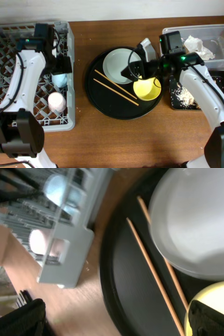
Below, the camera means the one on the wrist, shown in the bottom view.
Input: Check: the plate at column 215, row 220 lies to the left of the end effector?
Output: No
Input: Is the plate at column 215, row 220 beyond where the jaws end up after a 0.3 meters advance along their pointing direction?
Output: No
